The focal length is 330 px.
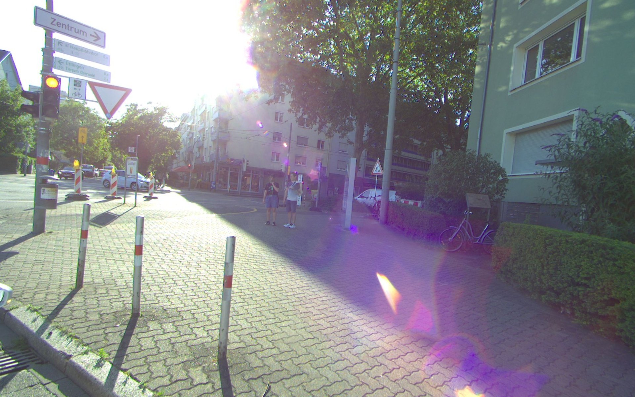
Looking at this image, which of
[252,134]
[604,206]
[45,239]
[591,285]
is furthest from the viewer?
[252,134]

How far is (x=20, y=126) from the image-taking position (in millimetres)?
36571

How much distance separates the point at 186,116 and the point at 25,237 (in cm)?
7341

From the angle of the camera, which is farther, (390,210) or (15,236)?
(390,210)

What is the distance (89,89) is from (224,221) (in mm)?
5123

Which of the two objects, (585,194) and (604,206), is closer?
(604,206)

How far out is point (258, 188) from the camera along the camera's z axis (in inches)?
1794

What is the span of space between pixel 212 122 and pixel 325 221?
38.5 meters

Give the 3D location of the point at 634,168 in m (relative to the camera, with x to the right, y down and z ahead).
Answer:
(4.27, -0.50, 4.42)

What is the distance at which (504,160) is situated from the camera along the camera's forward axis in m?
11.7

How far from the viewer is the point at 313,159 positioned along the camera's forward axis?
49216 millimetres

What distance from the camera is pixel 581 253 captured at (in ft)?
13.1

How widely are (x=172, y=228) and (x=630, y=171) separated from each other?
9.16 m

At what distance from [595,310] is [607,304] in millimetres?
155

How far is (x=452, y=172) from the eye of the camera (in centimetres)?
925

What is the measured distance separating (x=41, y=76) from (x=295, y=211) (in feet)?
22.3

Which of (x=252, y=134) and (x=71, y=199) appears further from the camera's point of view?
(x=252, y=134)

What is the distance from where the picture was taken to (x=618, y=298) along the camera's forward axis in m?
3.48

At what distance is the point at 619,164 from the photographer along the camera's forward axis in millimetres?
5339

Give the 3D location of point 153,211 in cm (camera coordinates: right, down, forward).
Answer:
(-601, 13, 1190)

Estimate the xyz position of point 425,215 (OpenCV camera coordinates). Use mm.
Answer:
(2935, 213, 8990)

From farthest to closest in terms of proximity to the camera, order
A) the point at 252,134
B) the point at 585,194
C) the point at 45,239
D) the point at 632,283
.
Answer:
the point at 252,134 → the point at 45,239 → the point at 585,194 → the point at 632,283

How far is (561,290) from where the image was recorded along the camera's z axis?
433 centimetres
